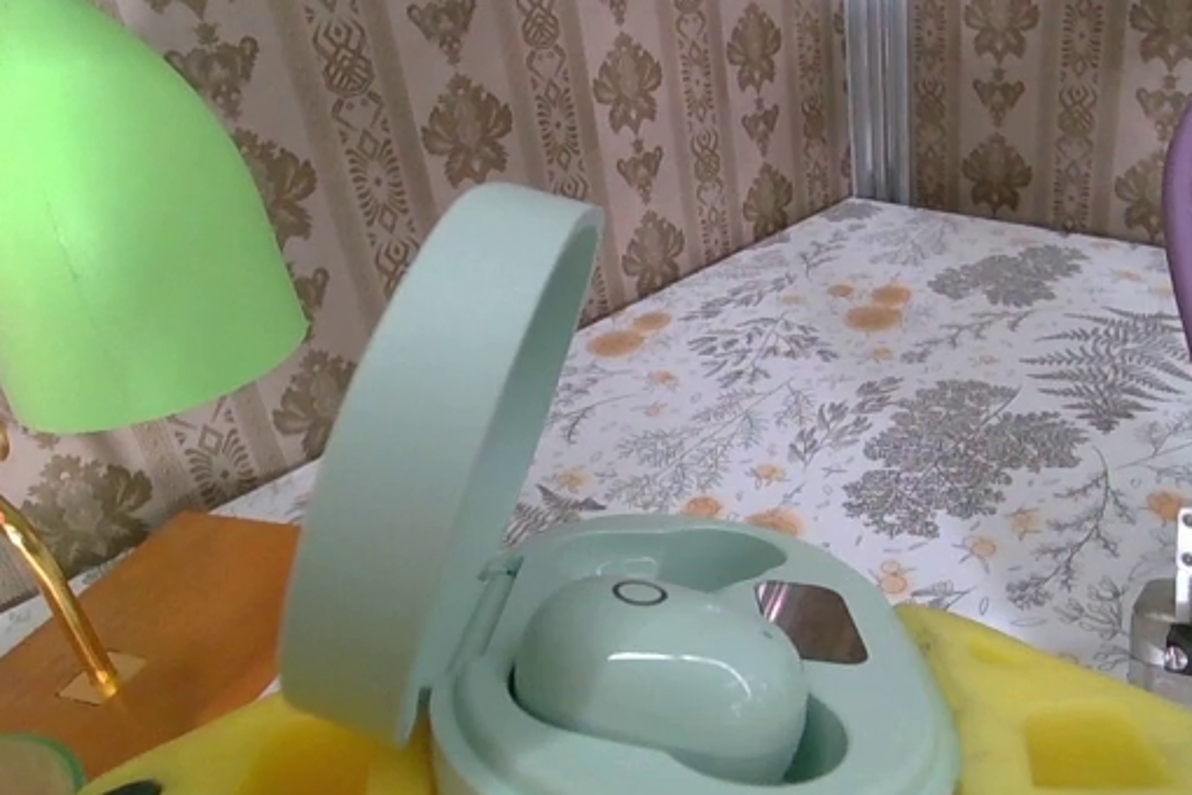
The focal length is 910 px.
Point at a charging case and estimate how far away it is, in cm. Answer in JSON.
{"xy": [407, 604], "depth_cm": 5.4}
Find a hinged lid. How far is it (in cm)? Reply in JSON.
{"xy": [445, 408], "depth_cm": 5.2}
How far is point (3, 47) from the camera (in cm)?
21.6
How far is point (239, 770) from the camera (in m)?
0.062
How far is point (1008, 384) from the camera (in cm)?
53.5
